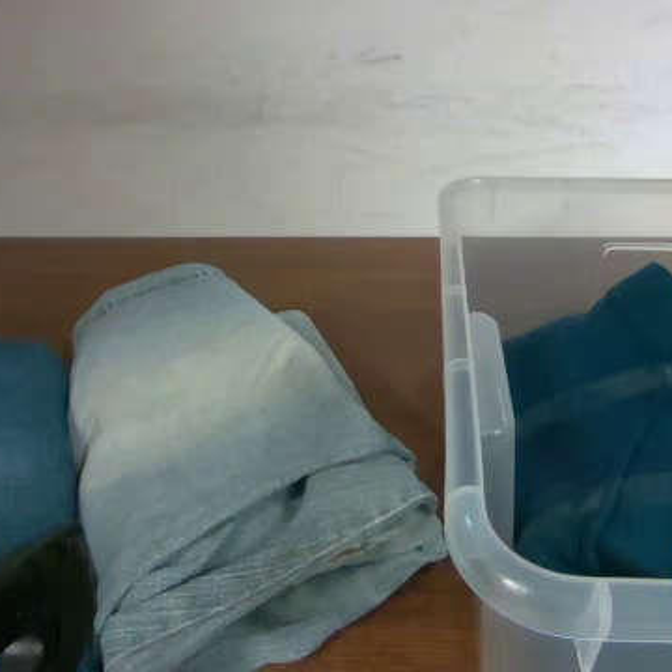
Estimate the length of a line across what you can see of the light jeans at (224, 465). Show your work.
True size ~ 15.0 cm
Opposite edges: (78, 487), (396, 441)
Apparent size = sqrt((396 - 78)**2 + (487 - 441)**2) = 321 px
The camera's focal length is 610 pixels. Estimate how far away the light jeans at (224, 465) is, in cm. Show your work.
Distance = focal length * true size / apparent size = 610 * 15.0 / 321 = 28.5 cm
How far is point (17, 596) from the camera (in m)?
0.076
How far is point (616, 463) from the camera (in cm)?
25.6
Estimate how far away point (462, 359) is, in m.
0.204
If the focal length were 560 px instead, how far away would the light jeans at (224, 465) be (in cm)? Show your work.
Distance = focal length * true size / apparent size = 560 * 15.0 / 321 = 26.2 cm
